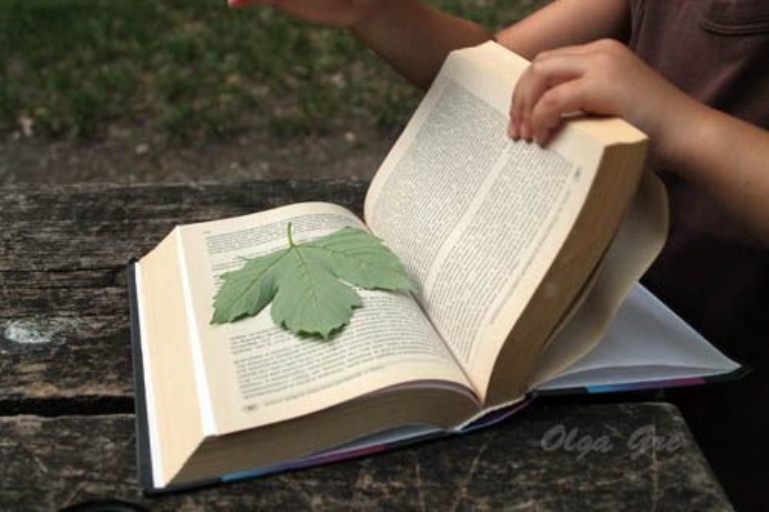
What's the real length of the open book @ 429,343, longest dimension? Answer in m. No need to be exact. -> 0.27 metres
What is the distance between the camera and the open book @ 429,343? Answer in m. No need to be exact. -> 0.54 metres
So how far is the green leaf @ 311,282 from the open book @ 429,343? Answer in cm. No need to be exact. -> 7 centimetres
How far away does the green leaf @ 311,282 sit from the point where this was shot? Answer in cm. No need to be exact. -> 57 centimetres
